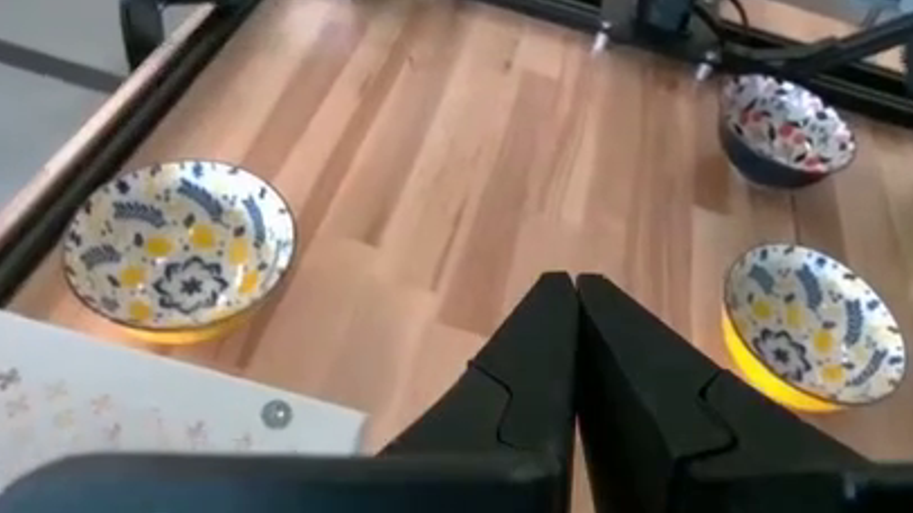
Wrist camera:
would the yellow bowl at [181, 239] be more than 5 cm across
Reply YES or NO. YES.
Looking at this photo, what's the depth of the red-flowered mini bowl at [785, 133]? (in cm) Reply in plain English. Somewhere near 65.3 cm.
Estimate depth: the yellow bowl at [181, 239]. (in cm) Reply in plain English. It's 44.8 cm away.
